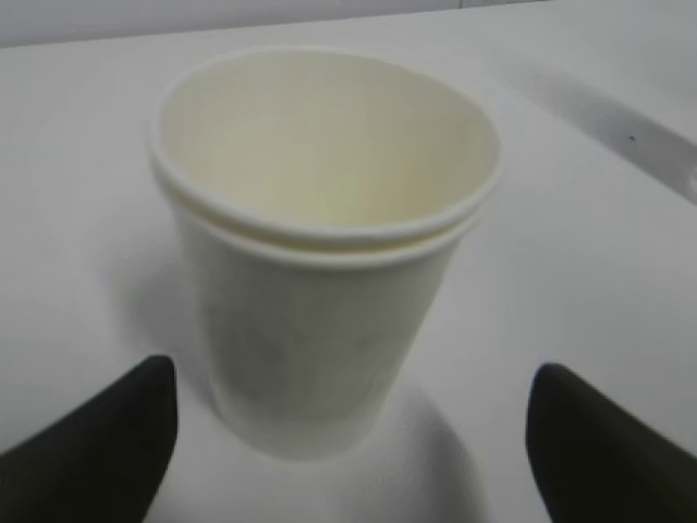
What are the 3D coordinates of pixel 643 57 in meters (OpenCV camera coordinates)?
(0.233, -0.148, 0.428)

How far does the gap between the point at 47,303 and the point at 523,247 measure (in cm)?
17.5

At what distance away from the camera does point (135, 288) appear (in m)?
0.178

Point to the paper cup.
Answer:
[320, 245]

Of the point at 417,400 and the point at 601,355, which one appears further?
the point at 601,355

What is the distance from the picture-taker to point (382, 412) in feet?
0.506

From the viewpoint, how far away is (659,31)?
48.9 cm

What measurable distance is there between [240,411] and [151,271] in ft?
0.229

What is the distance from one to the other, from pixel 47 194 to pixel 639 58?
0.427 meters

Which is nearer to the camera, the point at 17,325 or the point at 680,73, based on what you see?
the point at 17,325

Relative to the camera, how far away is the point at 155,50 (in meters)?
0.320

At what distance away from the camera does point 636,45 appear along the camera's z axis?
44.8 centimetres

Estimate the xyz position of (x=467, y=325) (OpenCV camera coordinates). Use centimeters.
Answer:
(4.1, 2.8, 18.5)

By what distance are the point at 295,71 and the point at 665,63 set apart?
0.399m

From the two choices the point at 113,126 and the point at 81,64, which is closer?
the point at 113,126

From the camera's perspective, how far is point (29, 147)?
0.231m

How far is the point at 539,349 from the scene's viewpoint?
18.1 centimetres

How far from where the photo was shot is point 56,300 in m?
0.170
